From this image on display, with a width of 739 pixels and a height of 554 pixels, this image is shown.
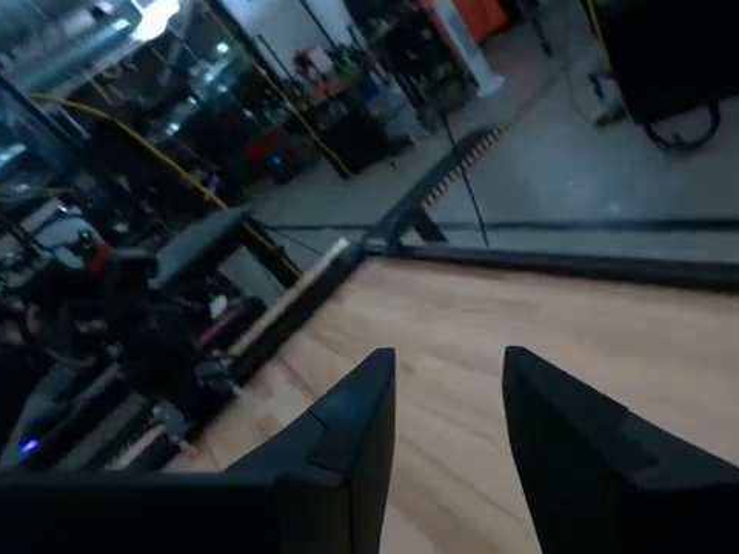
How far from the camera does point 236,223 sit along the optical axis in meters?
1.333

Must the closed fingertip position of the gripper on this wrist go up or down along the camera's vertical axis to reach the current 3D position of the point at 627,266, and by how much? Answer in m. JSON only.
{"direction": "up", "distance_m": 0.029}

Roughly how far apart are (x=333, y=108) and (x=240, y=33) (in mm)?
952

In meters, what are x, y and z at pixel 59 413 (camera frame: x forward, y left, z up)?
(1.167, 0.698, -0.308)

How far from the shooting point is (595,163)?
7.410ft

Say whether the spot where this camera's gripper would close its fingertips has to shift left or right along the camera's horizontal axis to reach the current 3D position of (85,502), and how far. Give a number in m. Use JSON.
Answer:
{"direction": "left", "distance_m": 0.039}

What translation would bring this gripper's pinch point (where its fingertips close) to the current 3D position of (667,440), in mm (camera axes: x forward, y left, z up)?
(-47, -20, -2)

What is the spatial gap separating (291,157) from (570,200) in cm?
302.7

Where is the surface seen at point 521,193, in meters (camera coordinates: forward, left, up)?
(2.505, -0.778, 0.428)

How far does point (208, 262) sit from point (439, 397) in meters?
0.938

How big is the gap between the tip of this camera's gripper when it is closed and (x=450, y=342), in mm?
444

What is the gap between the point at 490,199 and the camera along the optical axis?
266.2 centimetres

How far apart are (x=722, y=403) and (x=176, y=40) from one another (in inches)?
186.40

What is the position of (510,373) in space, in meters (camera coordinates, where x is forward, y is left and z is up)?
(0.093, -0.027, -0.018)

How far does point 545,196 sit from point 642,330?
81.70 inches

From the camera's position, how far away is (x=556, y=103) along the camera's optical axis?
10.333 feet

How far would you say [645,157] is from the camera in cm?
203.7

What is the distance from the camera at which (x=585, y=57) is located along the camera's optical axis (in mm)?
3274

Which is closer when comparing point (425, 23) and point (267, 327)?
point (267, 327)

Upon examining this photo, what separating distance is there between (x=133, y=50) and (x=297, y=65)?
1.313m

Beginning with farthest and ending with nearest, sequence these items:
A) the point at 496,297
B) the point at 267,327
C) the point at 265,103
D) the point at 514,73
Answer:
the point at 265,103 > the point at 514,73 > the point at 267,327 > the point at 496,297

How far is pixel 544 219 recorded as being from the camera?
2.166m

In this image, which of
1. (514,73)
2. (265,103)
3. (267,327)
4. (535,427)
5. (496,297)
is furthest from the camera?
(265,103)

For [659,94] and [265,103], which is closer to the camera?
[659,94]

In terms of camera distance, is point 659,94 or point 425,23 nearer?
point 659,94

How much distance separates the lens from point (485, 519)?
346 mm

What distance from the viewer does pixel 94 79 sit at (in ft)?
13.475
